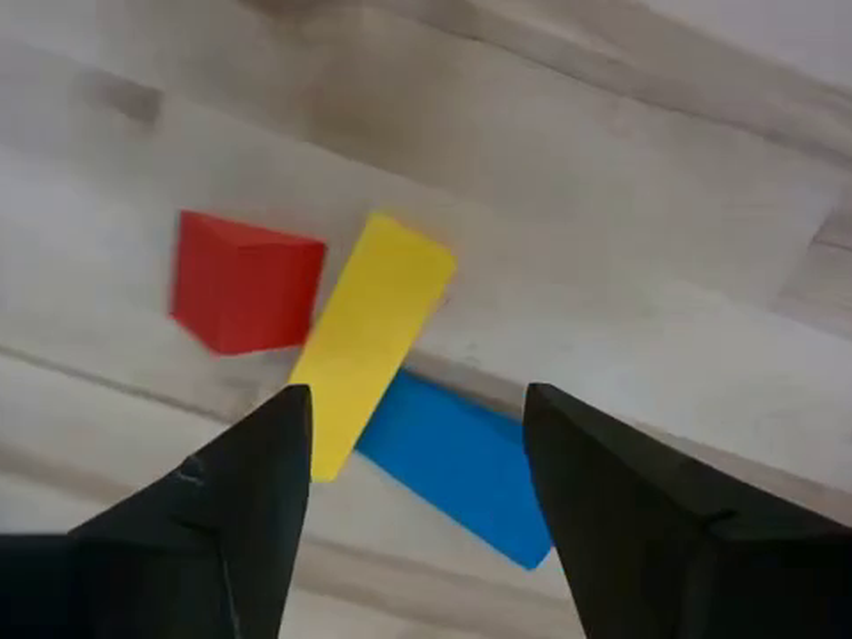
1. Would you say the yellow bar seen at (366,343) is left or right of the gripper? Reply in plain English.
For alignment with the yellow bar seen at (366,343), the direction of travel is left.
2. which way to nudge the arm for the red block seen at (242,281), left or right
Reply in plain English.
Aligning the TCP with the red block seen at (242,281) requires a shift to the left.
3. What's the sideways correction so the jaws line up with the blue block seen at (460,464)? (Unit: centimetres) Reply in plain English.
The lateral move that lines the hand up with the blue block seen at (460,464) is 1.3 centimetres right.
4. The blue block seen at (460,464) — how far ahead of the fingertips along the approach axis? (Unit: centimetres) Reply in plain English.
Projected onto the approach axis, the distance from the fingertips to the blue block seen at (460,464) comes to 4.5 centimetres.
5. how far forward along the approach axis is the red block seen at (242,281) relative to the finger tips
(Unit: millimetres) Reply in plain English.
Along the tool axis, the red block seen at (242,281) sits beyond the tool tip by 46 millimetres.
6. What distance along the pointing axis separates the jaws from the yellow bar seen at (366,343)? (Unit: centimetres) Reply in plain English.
The gripper's remaining advance to be level with the yellow bar seen at (366,343) is 4.0 centimetres.
